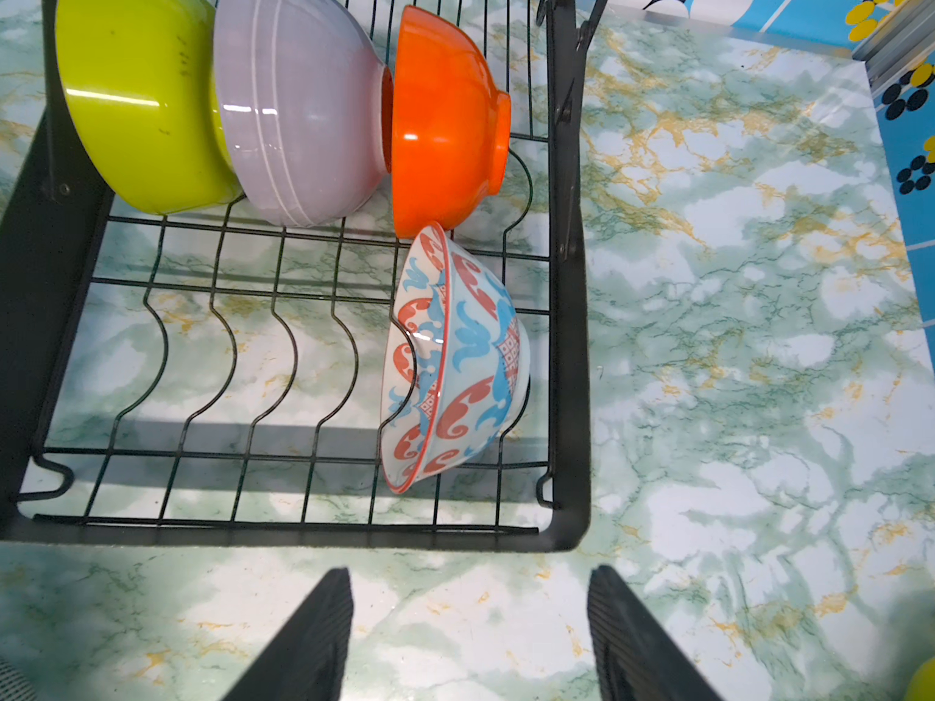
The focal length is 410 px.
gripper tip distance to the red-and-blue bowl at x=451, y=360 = 7 centimeters
